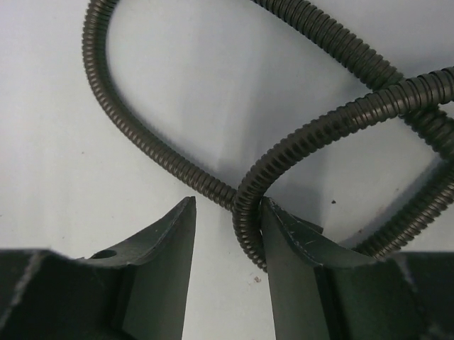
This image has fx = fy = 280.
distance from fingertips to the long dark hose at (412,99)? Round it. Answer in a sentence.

The straight-line distance between the gripper tips and the long dark hose at (412,99) is 0.10 m.

